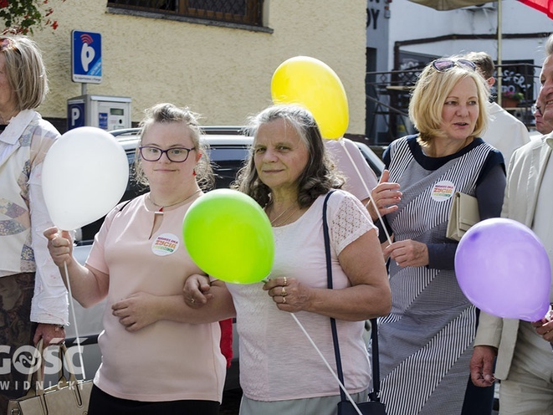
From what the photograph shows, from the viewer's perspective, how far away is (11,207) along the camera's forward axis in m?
3.46

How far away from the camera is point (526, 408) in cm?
295

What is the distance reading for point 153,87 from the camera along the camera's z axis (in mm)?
9377

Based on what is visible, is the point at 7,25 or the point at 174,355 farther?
the point at 7,25

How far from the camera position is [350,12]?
11.2 metres

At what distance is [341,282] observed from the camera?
2655mm

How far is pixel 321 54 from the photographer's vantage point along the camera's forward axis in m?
11.0

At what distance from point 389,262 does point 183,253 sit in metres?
1.16

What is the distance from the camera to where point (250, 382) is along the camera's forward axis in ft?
8.83

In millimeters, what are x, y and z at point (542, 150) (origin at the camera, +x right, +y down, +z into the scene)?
(1001, -216, 3045)

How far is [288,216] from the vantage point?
2774mm

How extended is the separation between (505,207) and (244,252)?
4.01 ft

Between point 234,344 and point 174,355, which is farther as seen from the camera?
point 234,344

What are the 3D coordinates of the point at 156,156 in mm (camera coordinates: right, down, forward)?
(-443, -187, 2982)

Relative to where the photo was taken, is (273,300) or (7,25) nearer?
(273,300)

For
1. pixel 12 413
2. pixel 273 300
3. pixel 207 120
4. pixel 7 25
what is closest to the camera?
pixel 273 300

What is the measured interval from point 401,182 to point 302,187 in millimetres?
907

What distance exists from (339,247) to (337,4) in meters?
8.92

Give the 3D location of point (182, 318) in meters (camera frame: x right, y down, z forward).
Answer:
(-0.33, 0.39, 2.86)

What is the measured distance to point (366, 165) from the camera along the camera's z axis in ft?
13.5

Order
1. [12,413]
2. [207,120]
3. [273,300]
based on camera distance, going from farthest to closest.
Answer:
[207,120] > [12,413] > [273,300]

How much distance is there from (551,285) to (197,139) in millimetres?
1396

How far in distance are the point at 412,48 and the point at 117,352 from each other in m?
16.5
